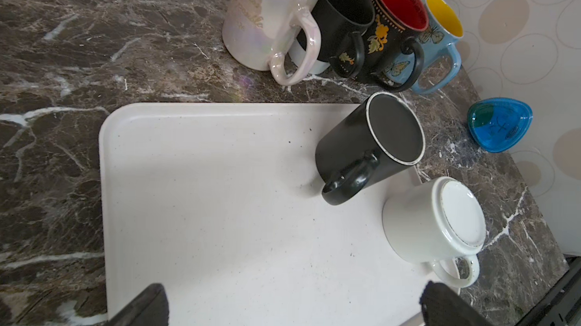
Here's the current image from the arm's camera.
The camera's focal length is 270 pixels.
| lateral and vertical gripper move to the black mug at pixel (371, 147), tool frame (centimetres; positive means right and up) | [7.5, -2.4] |
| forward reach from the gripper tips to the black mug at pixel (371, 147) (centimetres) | 16.8 |
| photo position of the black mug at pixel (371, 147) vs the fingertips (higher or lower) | higher |
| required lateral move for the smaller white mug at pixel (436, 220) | right |
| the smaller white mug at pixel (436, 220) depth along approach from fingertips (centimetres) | 15.3 |
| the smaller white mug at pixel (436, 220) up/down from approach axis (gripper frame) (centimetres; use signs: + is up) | -9.6 |
